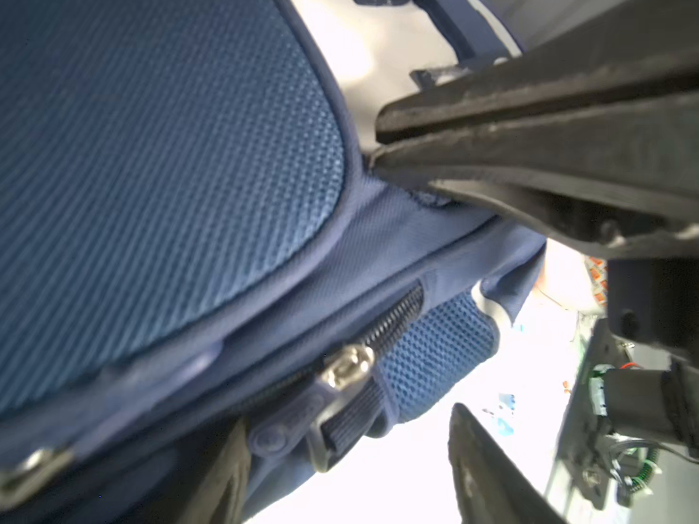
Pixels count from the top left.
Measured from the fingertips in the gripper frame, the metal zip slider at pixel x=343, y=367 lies 0.0 cm to the left, 2.4 cm up and 0.2 cm back.
